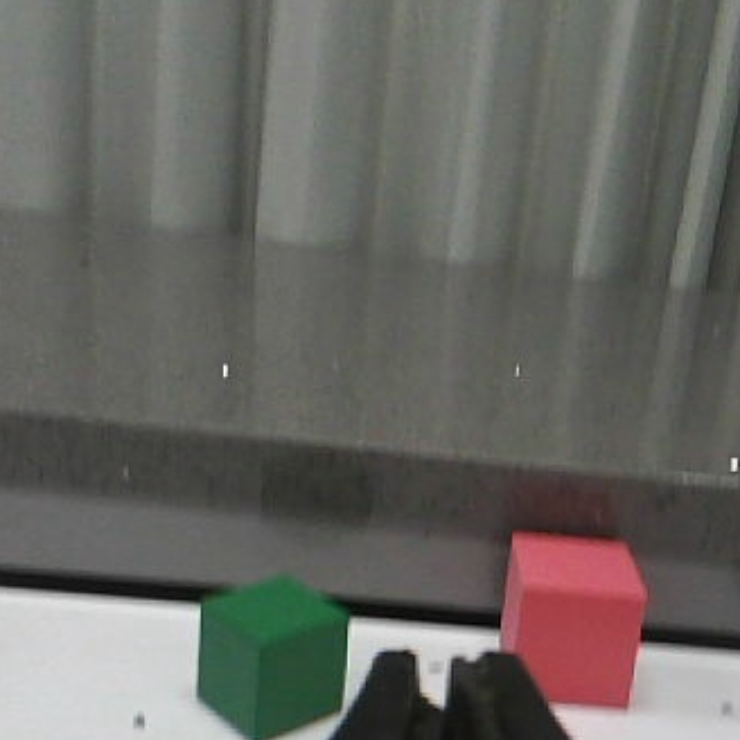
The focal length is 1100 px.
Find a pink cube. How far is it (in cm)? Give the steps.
Location: (576, 596)
Edge pixels: (564, 699), (582, 540)
Size in the image = sqrt((582 - 564)^2 + (699 - 540)^2) = 160 px
Physical size ≈ 8.1 cm
Distance from the camera = focal length * physical size / size in the image = 1100 * 8.1 / 160 = 55.7 cm
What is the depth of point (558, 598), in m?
0.51
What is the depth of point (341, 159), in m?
1.11
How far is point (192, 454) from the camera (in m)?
0.56
